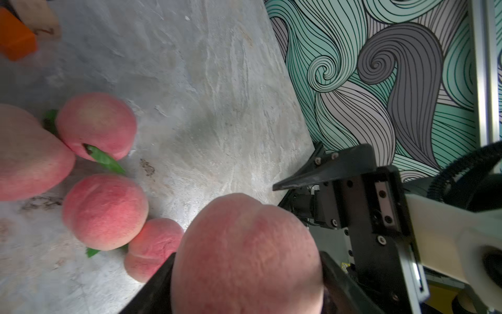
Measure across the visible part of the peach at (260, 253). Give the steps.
Actual span ≈ 6.1 cm
Edges: (176, 253), (318, 253)
Span in the image = 318 - 176 = 142 px
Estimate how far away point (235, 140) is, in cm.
40.3
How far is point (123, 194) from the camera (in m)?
0.193
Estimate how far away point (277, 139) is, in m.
0.517
